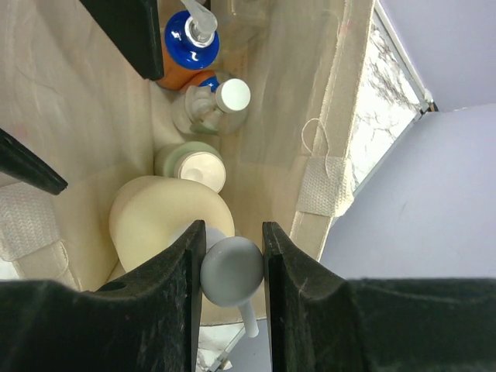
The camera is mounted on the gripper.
Question: Measure the width of the white cap near (233, 94) from the image.
A. 0.8 inches B. 1.3 inches
Answer: B.

Question: How far off is the white cap near (233, 94) from whoever took this picture?
A. 11.5 inches B. 6.8 inches
Answer: A.

